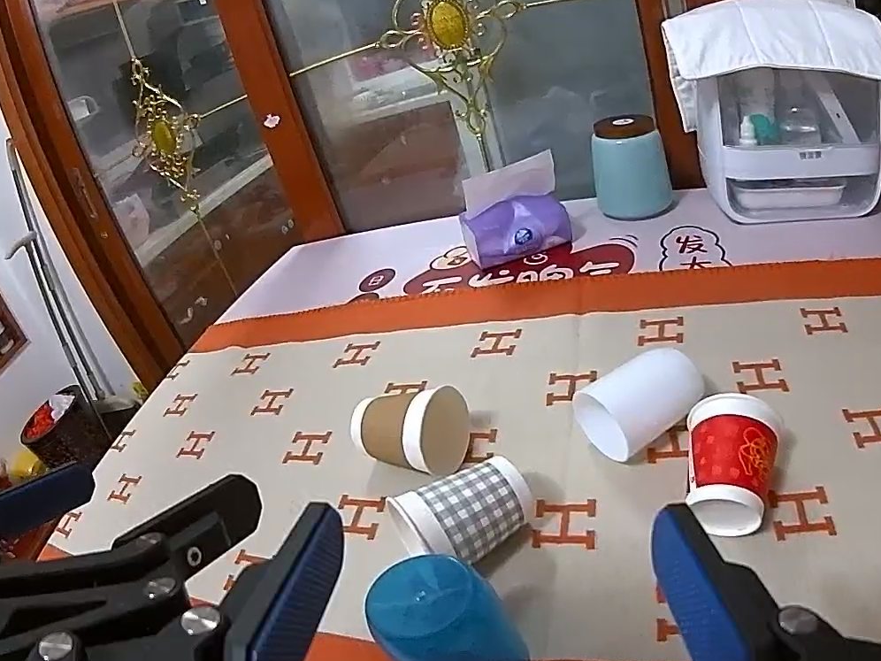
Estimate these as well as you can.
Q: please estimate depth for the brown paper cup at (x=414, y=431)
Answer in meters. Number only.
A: 0.411
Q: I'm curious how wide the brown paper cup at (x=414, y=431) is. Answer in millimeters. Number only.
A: 61
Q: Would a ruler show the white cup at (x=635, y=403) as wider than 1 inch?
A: Yep.
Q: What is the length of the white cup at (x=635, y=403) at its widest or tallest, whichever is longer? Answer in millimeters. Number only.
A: 104
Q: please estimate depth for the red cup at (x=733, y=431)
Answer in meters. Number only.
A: 0.330
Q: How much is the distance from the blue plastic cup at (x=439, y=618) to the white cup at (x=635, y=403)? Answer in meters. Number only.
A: 0.221
